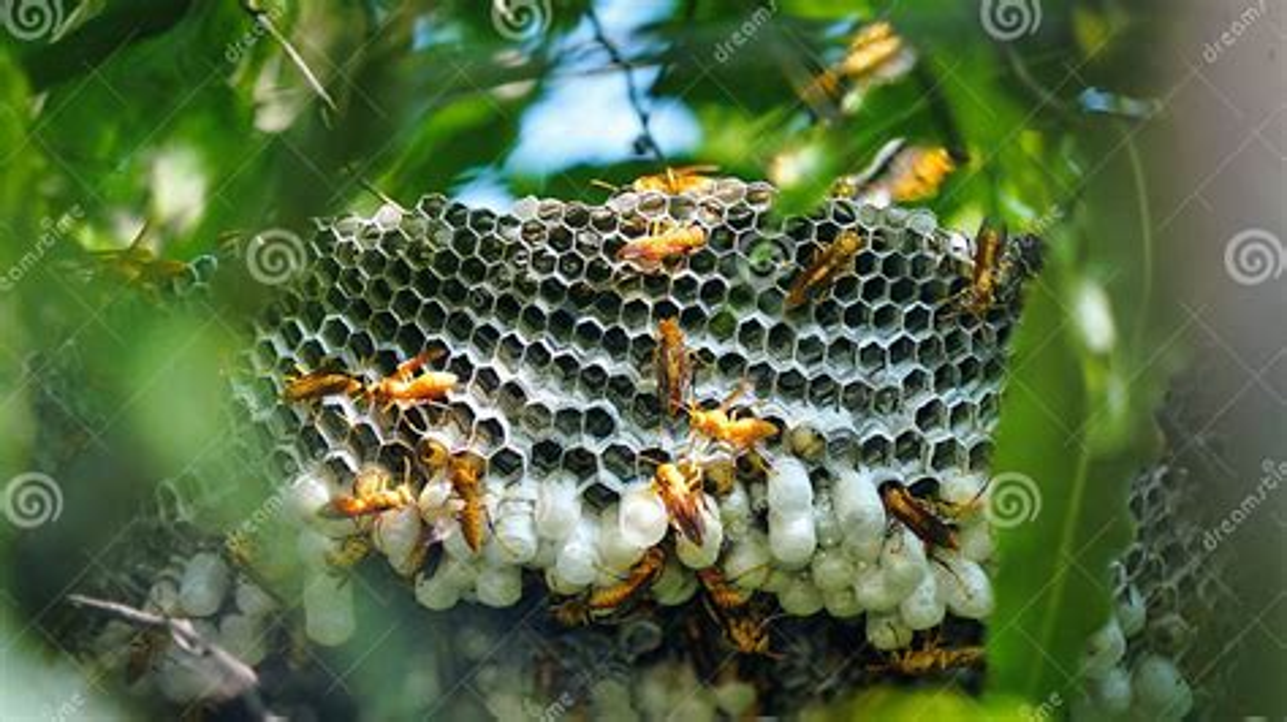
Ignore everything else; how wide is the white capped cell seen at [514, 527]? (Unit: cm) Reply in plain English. Somewhere near 0.6 cm.
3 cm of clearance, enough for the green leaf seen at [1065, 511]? yes
